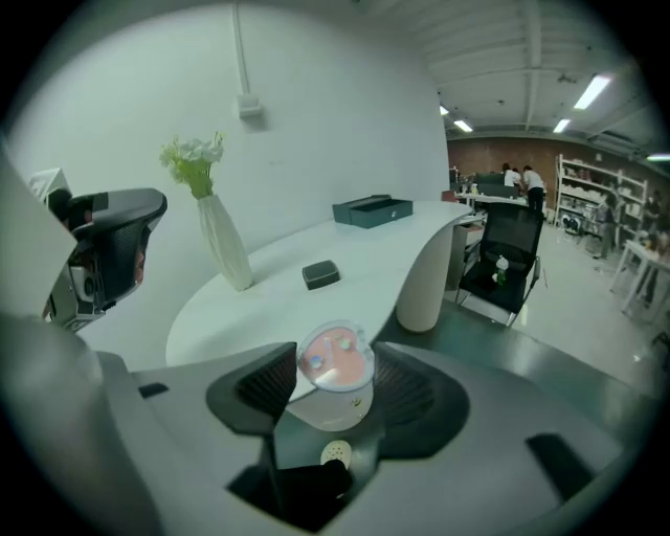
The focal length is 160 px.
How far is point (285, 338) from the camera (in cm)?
19.2
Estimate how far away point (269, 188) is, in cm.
59.6
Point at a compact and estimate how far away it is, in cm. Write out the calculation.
Pixel: (321, 275)
Opposite edges: (303, 280), (337, 269)
Apparent size = √((337 - 303)² + (280 - 269)²) = 36 px
Real size ≈ 6.5 cm
Distance = focal length · real size / apparent size = 160 · 6.5 / 36 = 28.9 cm
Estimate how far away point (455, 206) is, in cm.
61.3
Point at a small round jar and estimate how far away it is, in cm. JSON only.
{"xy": [333, 370], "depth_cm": 10.3}
